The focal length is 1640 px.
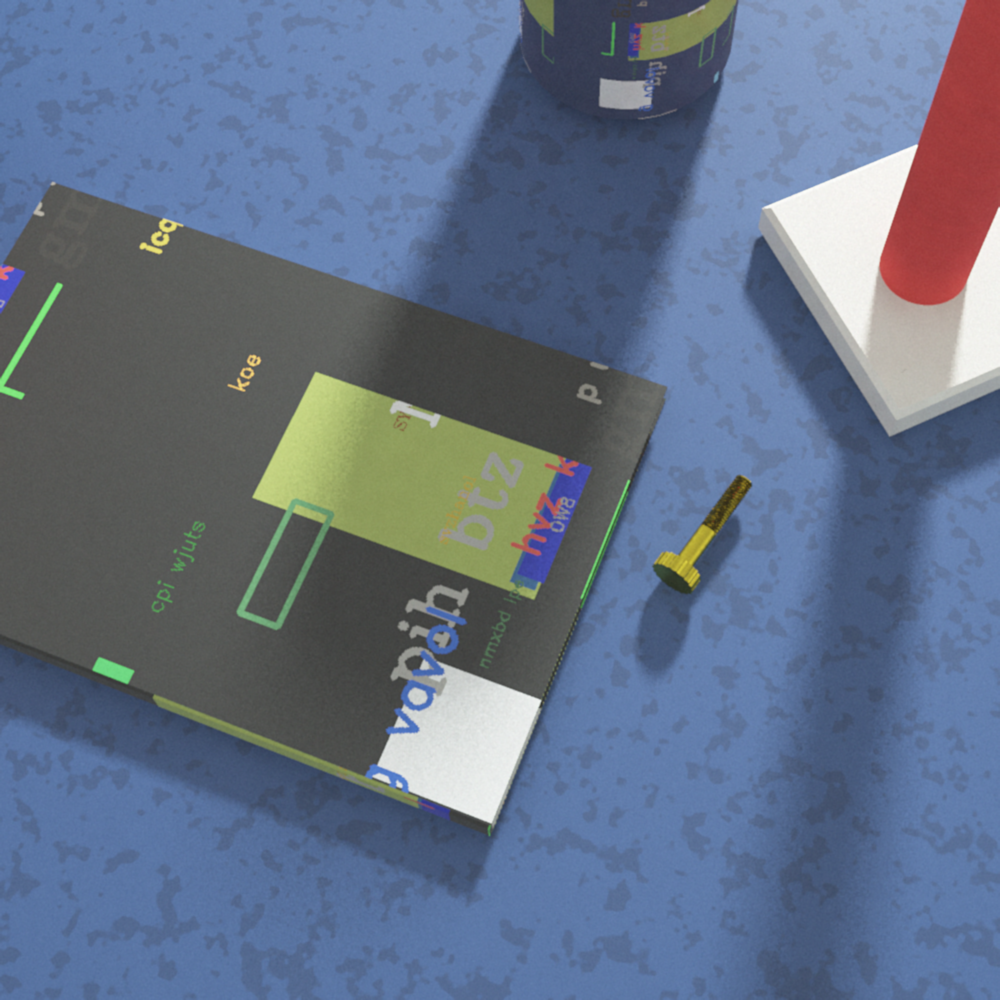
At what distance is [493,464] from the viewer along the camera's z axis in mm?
505

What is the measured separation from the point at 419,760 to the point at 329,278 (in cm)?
16.4

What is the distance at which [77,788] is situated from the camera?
47.5 cm

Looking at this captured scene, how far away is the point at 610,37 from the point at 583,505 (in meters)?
0.152

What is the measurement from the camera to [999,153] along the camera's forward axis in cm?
44.6

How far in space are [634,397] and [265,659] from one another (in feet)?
0.459

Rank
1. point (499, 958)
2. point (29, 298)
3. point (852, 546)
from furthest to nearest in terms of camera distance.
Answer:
point (29, 298) > point (852, 546) > point (499, 958)

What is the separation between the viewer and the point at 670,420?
1.706 feet

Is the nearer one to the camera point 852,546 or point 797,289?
point 852,546

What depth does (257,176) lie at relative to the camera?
563 millimetres

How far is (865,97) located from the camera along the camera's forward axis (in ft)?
1.871

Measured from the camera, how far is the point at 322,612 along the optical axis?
1.596ft

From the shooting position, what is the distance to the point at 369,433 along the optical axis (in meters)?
0.511

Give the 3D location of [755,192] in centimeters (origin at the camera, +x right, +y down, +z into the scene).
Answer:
(8.6, -10.4, 55.5)

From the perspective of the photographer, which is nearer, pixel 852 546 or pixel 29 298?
pixel 852 546

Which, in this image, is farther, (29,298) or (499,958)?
(29,298)

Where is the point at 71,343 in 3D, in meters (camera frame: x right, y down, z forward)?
(-0.138, -0.050, 0.527)

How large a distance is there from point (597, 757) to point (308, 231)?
0.205 meters

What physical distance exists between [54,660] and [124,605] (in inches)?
1.01

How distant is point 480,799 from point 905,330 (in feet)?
0.649

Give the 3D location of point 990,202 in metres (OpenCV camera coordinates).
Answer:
(0.140, -0.085, 0.469)

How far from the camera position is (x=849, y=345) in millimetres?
515

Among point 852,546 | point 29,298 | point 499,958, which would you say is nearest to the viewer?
point 499,958
